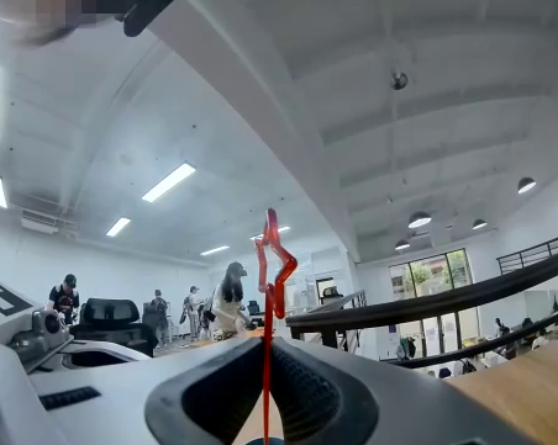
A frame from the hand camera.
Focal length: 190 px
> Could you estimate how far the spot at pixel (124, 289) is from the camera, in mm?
~4541 mm
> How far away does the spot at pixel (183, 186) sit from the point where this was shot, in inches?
~159.6 in
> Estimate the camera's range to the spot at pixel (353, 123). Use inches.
~124.1 in
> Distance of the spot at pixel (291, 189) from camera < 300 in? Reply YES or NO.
YES
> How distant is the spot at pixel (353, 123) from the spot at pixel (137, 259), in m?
~7.179 m
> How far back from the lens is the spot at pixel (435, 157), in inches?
~147.6 in
